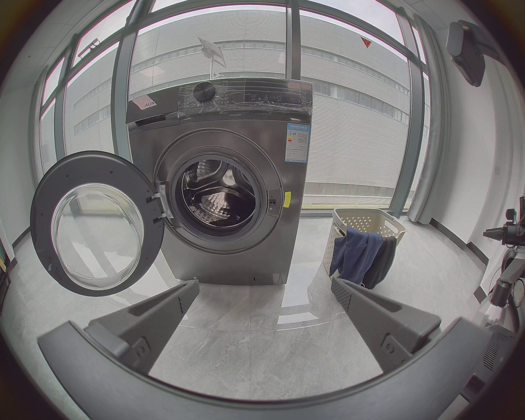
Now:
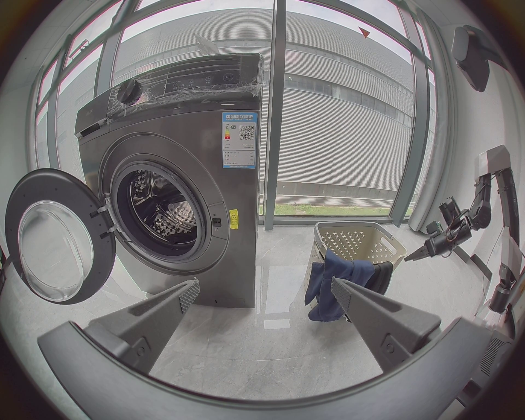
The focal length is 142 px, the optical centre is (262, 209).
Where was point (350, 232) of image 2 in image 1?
[359, 217]
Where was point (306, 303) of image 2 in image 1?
[330, 275]
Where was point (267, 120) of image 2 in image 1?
hidden
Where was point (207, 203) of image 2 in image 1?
[267, 188]
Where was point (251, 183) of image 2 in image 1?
[302, 173]
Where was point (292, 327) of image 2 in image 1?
[319, 298]
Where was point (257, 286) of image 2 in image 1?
hidden
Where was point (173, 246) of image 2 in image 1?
[220, 229]
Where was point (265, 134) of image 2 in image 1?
hidden
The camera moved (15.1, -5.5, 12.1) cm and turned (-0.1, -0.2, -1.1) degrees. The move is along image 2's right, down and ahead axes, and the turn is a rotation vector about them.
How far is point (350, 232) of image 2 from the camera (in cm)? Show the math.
In image 1: (359, 217)
Lens distortion: too large to triangulate
Estimated depth ≈ 62.2 cm
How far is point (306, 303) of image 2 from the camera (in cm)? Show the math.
In image 1: (330, 275)
Lens distortion: too large to triangulate
Estimated depth ≈ 48.6 cm
